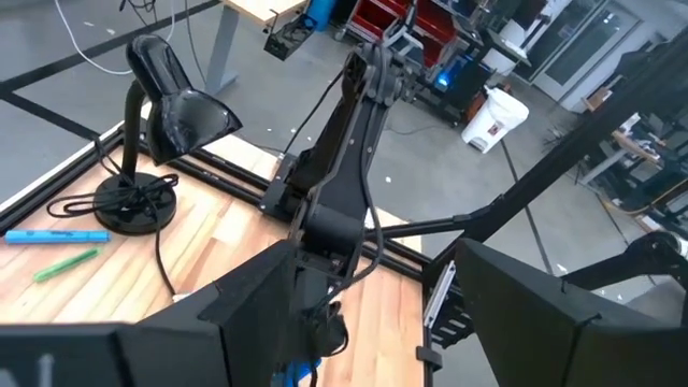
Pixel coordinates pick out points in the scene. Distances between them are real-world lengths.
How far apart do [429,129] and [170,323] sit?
4.028 m

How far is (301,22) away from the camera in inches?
91.47

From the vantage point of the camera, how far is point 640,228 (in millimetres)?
5077

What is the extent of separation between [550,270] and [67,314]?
339.4cm

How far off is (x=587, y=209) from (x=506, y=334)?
556.9 centimetres

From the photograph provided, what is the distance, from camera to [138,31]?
8.254ft

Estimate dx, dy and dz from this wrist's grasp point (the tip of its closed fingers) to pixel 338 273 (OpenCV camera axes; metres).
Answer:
(-0.020, 0.063, 0.264)

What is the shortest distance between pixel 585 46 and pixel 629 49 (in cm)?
57.5

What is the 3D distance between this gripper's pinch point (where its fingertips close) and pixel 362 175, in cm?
28.5

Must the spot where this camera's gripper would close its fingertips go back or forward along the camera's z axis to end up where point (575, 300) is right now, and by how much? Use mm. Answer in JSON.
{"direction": "back", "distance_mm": 43}

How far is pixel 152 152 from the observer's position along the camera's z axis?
0.448 metres

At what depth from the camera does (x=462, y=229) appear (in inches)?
28.23

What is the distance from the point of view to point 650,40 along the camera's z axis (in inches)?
193.19

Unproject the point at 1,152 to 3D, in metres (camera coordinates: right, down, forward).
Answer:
(-1.464, -0.189, 1.463)

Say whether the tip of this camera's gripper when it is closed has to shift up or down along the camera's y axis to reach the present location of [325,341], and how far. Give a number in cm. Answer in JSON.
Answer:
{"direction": "down", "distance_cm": 12.3}

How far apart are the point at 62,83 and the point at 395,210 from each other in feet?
7.026

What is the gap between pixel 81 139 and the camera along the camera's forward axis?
1.682 meters

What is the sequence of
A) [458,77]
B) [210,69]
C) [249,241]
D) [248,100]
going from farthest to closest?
[458,77] → [248,100] → [210,69] → [249,241]

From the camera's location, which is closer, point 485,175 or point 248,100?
point 248,100

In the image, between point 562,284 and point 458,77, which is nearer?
point 562,284

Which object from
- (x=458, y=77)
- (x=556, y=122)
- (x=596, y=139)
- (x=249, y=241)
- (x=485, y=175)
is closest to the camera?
(x=596, y=139)

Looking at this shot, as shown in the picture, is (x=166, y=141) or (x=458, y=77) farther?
(x=458, y=77)

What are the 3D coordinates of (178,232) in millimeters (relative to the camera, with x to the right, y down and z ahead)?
(-306, 65, 631)

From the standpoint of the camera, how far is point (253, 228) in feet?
2.345

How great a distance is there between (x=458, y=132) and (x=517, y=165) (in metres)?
0.864

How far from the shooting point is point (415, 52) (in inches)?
148.03

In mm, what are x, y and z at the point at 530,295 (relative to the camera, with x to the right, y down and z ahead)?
(38, 20, 71)
